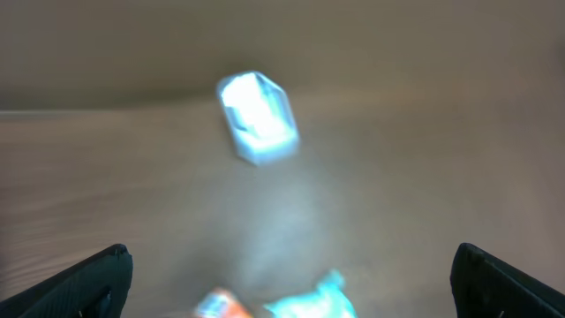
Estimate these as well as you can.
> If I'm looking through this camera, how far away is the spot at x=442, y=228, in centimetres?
55.2 cm.
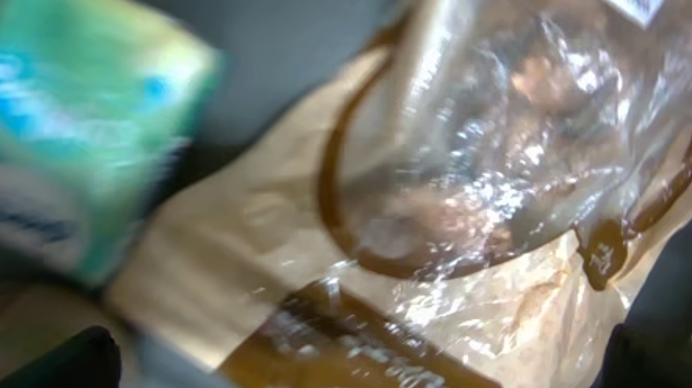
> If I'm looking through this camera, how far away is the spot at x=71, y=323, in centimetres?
15.9 cm.
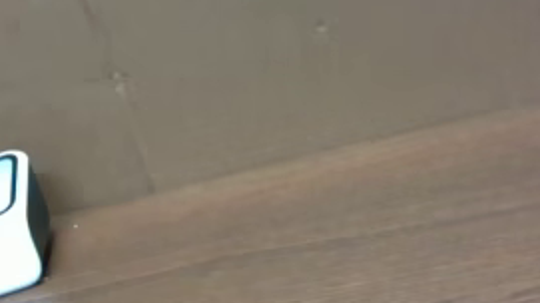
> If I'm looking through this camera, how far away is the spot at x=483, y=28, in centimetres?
58.4 cm.
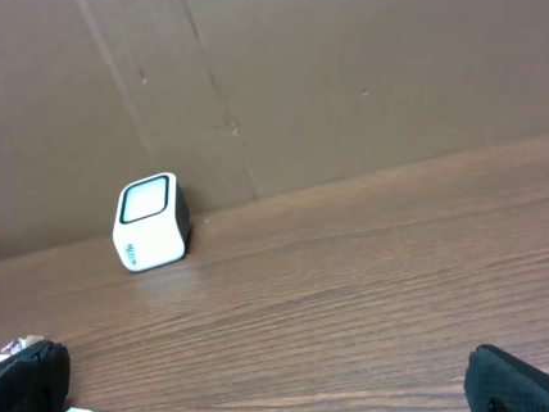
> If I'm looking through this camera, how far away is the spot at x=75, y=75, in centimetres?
60.8 cm.
